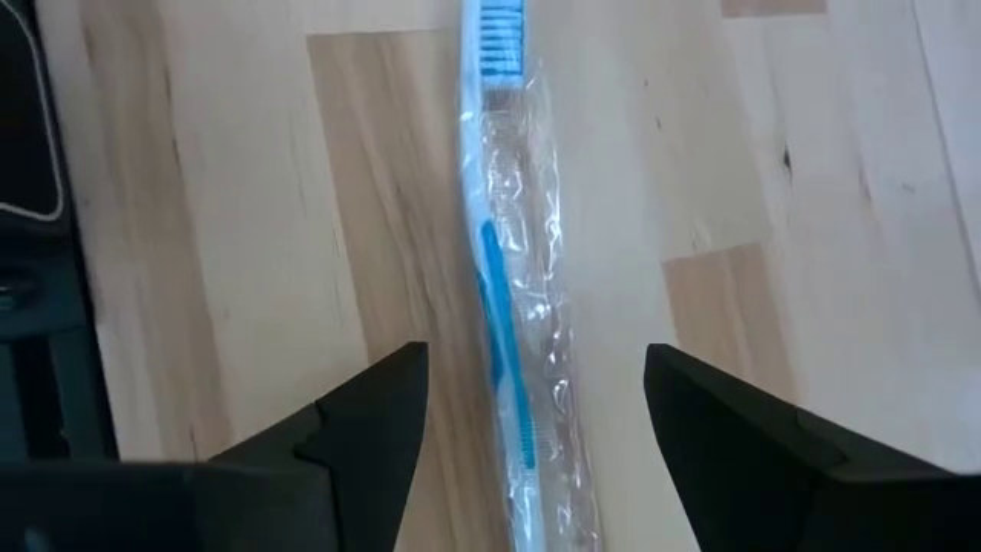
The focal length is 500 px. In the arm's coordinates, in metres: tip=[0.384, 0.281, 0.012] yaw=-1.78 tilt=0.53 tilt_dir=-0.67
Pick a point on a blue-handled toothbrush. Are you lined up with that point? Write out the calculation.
Blue-handled toothbrush: at (498, 292)
Where the gripper would land: (519, 360)
Offset right in the picture ≈ -0.005 m
Offset up in the picture ≈ 0.016 m
Picture right, in the arm's axes = (cos(yaw), sin(yaw)) = (cos(-1.78), sin(-1.78)) = (-0.208, -0.978)
Picture up, in the arm's axes = (-sin(yaw), cos(yaw)) = (0.978, -0.208)
Move = offset right · picture right + offset up · picture up = -0.005 · (-0.208, -0.978) + 0.016 · (0.978, -0.208) = (0.017, 0.002) m
Goal = tip + move = (0.384, 0.281) + (0.017, 0.002) = (0.401, 0.283) m
Distance to move = √(0.017² + 0.002²) = 0.017 m
Lined up (within 0.02 m)? 0.017 < 0.02, so yes
